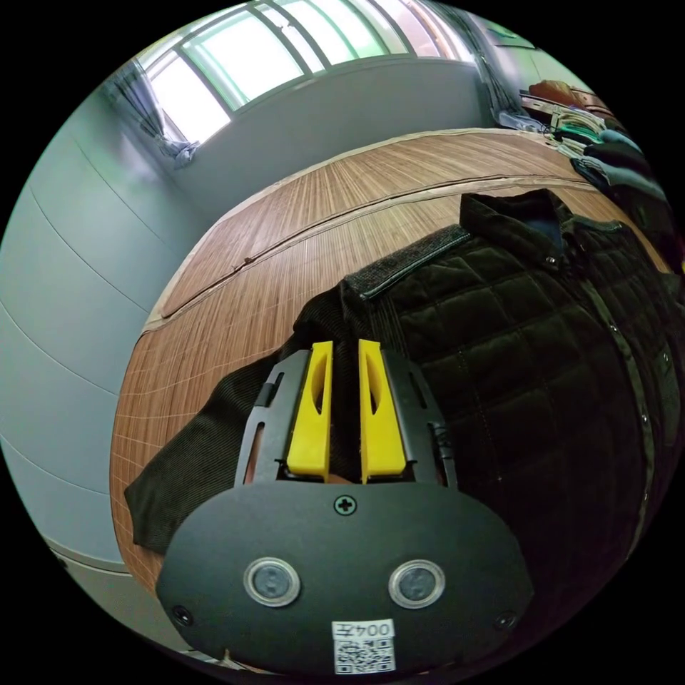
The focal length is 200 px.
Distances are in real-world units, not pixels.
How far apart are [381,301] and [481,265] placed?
4.05 inches

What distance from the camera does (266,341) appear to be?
0.739 ft

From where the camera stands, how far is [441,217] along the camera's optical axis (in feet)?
0.716

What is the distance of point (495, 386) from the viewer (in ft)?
0.361

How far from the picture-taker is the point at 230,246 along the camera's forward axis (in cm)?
48.3

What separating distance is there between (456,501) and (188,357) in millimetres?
399

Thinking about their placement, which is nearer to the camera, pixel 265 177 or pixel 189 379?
pixel 189 379

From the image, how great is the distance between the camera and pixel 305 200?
1.417 ft

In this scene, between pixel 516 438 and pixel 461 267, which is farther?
pixel 461 267

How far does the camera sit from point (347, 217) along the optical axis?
0.973 ft

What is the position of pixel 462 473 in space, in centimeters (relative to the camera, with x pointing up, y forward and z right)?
(-7.5, 9.6, 7.1)

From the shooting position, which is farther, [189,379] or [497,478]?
[189,379]

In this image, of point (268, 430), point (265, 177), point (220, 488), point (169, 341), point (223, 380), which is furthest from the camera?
point (265, 177)

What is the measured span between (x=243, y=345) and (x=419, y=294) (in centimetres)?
21.3

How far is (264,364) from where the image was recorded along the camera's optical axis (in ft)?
0.642

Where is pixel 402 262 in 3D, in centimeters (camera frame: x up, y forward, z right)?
(8.5, 18.0, 5.6)

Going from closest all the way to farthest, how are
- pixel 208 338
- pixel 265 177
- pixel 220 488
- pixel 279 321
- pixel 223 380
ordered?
pixel 220 488 < pixel 223 380 < pixel 279 321 < pixel 208 338 < pixel 265 177

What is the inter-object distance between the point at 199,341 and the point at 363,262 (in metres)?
0.299

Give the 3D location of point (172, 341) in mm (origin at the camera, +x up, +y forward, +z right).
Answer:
(19, 359, -394)

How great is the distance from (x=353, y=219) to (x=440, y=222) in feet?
0.451

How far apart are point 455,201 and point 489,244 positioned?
13.5 centimetres

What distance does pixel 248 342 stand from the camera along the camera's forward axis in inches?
9.37

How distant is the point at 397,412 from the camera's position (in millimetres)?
79
